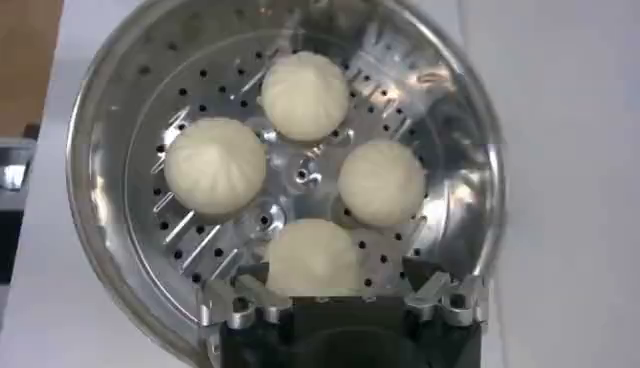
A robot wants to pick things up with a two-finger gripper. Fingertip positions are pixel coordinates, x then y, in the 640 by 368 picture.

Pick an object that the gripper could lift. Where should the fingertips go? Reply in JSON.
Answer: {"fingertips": [[252, 85], [353, 119]]}

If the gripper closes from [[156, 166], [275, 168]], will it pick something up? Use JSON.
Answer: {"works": true}

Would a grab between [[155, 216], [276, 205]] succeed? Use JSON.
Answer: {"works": false, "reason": "slips"}

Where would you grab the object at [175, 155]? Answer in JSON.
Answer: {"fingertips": [[157, 185], [273, 152]]}

